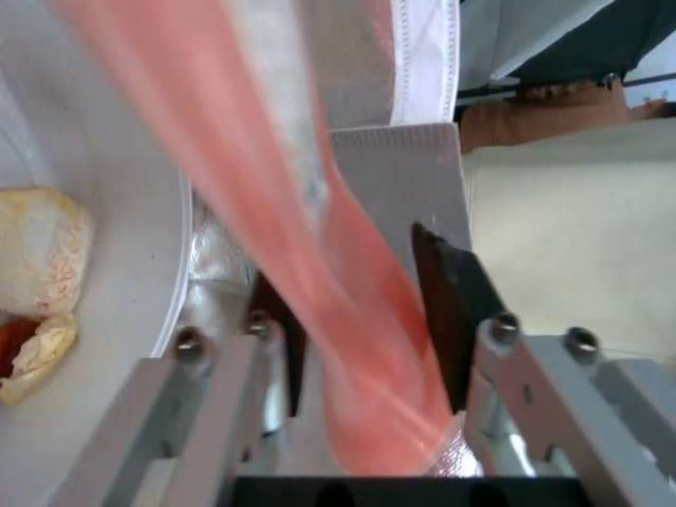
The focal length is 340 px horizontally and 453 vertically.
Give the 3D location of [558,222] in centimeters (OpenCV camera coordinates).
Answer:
(38.7, -4.1, 58.7)

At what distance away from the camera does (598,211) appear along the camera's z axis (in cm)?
56.2

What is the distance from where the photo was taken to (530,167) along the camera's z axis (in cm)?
64.0

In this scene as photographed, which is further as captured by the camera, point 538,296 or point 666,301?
point 538,296

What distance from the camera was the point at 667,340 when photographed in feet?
1.591

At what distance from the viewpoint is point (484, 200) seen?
653 millimetres

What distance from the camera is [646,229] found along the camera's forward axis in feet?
1.700

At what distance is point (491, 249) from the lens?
0.629 metres

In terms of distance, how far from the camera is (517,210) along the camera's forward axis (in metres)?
0.630

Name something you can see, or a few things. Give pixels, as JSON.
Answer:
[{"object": "cup", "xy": [330, 282]}, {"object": "white bowl", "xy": [127, 232]}]

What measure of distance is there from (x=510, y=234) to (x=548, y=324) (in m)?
0.132

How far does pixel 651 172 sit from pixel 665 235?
88 mm

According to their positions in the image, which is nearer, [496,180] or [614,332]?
[614,332]

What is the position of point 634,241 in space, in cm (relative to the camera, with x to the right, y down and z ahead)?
(46.5, -1.4, 52.2)

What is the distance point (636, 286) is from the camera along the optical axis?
1.656 ft

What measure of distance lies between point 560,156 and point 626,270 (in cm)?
18.9

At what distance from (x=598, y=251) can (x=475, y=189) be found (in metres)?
0.214

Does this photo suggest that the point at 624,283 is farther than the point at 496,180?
No
